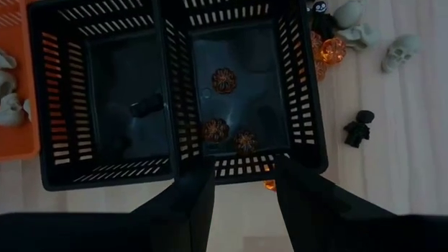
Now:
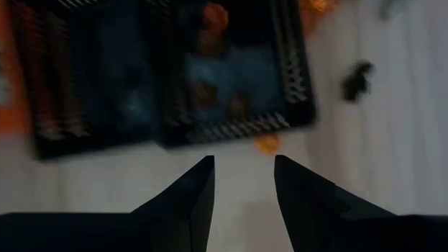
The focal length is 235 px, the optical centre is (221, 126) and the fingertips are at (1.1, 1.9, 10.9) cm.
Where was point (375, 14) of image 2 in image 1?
[376, 68]
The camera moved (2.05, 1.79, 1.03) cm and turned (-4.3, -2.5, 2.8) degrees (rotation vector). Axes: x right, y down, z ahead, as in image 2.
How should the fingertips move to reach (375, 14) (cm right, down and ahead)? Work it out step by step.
Match in image 1: (376, 68)
Lens distortion: small
Without the rotation = (376, 68) rotated by (4.3, 2.5, -2.8) degrees = (391, 39)
Parallax in y = 39 - 14 = 25 px
Pixels from centre = 39 - 126 = -87 px
Depth = (focal length * move down - pixels from centre * move ahead) / parallax = (235 * 1.79 - (-87) * 1.03) / 25 = (420.65 - (-89.61)) / 25 = 510.26 / 25 = 20.4 cm
Right of the camera ≈ 13.6 cm
Down from the camera ≈ -9.8 cm
From the fingertips = (right, down, depth) - fingertips = (13.6, -9.8, 20.4) - (1.1, 1.9, 10.9) = (12.5, -11.7, 9.5) cm
Between the fingers? no
